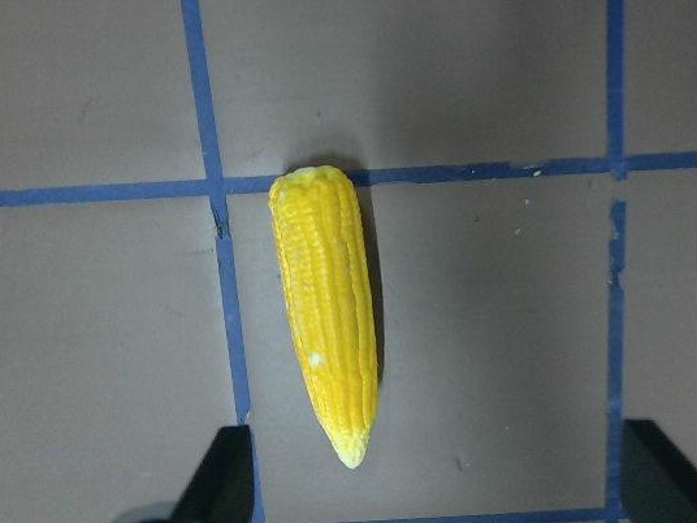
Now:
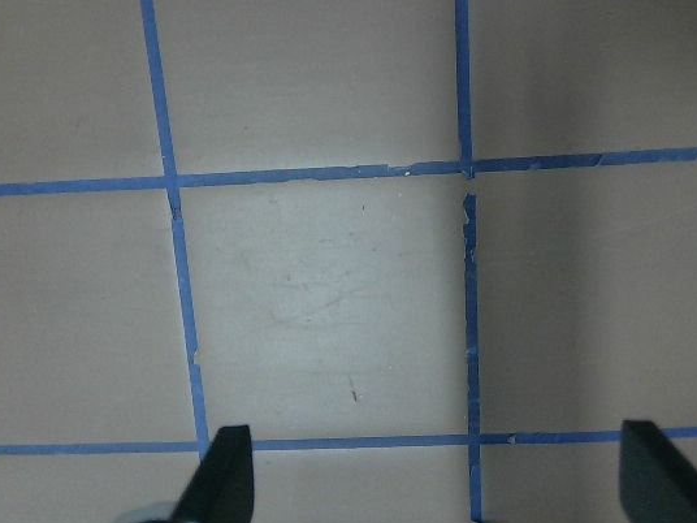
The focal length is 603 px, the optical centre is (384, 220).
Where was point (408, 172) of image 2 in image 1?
[538, 171]
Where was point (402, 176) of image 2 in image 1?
[530, 177]
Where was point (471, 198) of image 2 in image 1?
[620, 205]
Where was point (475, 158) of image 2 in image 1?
[627, 153]
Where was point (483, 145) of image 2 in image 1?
[638, 136]
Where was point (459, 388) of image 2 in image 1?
[594, 450]
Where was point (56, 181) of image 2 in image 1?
[56, 189]
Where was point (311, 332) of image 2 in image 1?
[402, 383]
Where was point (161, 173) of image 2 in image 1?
[202, 176]
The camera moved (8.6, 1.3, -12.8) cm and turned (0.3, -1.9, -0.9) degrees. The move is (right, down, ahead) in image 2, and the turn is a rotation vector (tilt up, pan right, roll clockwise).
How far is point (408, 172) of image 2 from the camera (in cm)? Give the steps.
Same point in image 1: (538, 171)
Lens distortion: small
Without the rotation = (538, 171) rotated by (-0.3, 1.9, 0.9) degrees = (560, 176)
Shift in x = 560 - 408 = 152 px
Pixels from centre = 560 - 384 = 176 px
Depth = (focal length * move right - pixels from centre * move ahead) / shift = (603 * 8.6 - 176 * (-12.8)) / 152 = (5185.8 - (-2252.8)) / 152 = 7438.6 / 152 = 48.9 cm
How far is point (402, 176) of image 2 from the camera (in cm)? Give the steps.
Same point in image 1: (530, 177)
Lens distortion: small
Without the rotation = (530, 177) rotated by (-0.3, 1.9, 0.9) degrees = (552, 182)
Shift in x = 552 - 402 = 150 px
Pixels from centre = 552 - 384 = 168 px
Depth = (focal length * move right - pixels from centre * move ahead) / shift = (603 * 8.6 - 168 * (-12.8)) / 150 = (5185.8 - (-2150.4)) / 150 = 7336.2 / 150 = 48.9 cm
